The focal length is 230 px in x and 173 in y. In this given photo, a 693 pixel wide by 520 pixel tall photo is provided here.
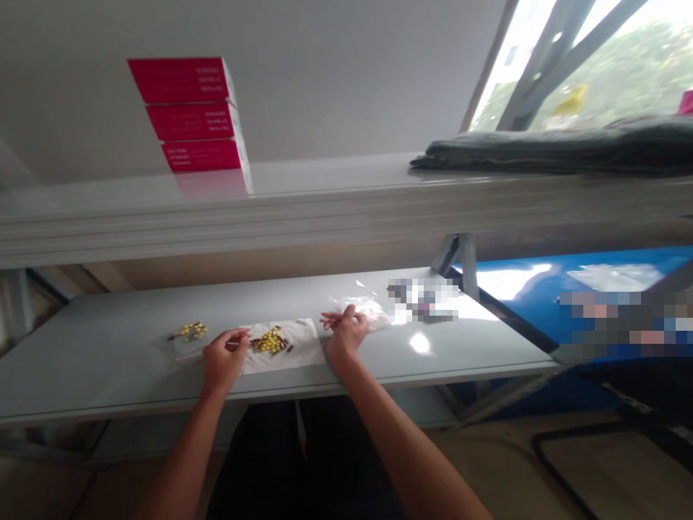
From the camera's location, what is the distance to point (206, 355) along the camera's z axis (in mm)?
361

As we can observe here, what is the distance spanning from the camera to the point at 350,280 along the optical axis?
0.678 m

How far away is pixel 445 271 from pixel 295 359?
1.921ft

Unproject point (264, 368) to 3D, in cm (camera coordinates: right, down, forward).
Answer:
(-15.5, 27.3, 41.0)

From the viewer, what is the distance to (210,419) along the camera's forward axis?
11.87 inches

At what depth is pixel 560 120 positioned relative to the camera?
1.360 feet

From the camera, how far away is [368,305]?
0.600 m

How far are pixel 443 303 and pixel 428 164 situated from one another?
50.5 cm

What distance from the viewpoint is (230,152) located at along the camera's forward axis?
1.014 ft

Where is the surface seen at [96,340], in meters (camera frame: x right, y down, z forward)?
(-0.571, 0.249, 0.414)

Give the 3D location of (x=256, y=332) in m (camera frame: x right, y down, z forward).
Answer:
(-0.201, 0.217, 0.481)

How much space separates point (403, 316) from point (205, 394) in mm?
449

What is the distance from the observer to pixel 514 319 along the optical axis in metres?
0.608

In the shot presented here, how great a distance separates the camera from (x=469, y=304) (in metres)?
0.648

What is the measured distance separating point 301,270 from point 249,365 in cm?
58.3

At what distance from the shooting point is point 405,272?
2.523ft

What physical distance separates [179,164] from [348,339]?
0.472 metres
